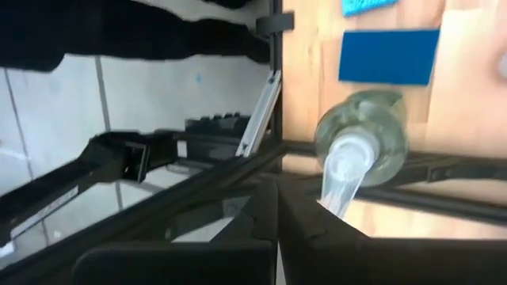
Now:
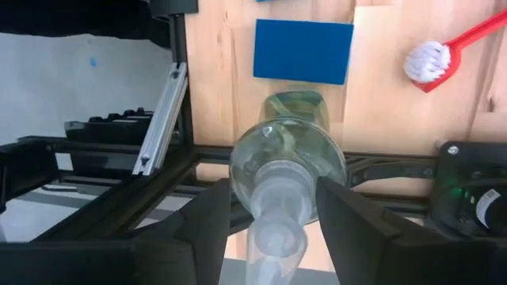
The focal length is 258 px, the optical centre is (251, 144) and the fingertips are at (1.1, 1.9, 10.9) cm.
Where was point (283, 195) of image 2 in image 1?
[352, 146]
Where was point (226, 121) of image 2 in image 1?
[311, 119]
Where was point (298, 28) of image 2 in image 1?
[382, 36]
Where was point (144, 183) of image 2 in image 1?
[243, 162]
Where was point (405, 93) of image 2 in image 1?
[499, 92]
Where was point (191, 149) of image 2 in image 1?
[279, 142]
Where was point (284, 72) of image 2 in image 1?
[368, 75]
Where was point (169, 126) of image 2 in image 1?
[264, 120]
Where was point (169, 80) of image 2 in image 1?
[266, 85]
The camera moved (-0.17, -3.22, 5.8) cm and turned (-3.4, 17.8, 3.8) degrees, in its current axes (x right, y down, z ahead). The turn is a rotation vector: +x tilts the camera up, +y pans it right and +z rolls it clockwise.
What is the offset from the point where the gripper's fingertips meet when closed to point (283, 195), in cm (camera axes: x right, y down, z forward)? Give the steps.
In image 1: (352, 146)
Lens distortion: small
Without the rotation = (352, 146) rotated by (3.4, -17.8, -3.8) degrees = (267, 127)
Parallax in y = 127 - 195 = -68 px
Pixels from centre = 127 - 144 = -17 px
Depth = (focal length * move down - pixels from centre * move ahead) / parallax = (258 * (-3.22) - (-17) * 5.8) / (-68) = (-830.76 - (-98.6)) / (-68) = -732.16 / (-68) = 10.8 cm
Right of the camera = (x - centre x) * depth / focal length = (283 - 251) * 10.8 / 258 = 1.3 cm
Down from the camera = (y - centre y) * depth / focal length = (195 - 144) * 10.8 / 258 = 2.1 cm
Offset = (right, down, depth) - fingertips = (1.3, 2.1, 10.8) - (1.1, 1.9, 10.9) = (0.2, 0.2, -0.1) cm
Would the fingertips close on that exact spot? yes
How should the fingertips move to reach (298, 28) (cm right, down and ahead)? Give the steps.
In image 1: (382, 36)
Lens distortion: small, but there's too little parallax to triangulate reliably
Estimated depth: about 28.1 cm
Right of the camera = (x - centre x) * depth / focal length = (298 - 251) * 28.1 / 258 = 5.1 cm
Down from the camera = (y - centre y) * depth / focal length = (28 - 144) * 28.1 / 258 = -12.6 cm
Offset = (right, down, depth) - fingertips = (5.1, -12.6, 28.1) - (1.1, 1.9, 10.9) = (4.0, -14.5, 17.2) cm
Would the fingertips close on that exact spot? no
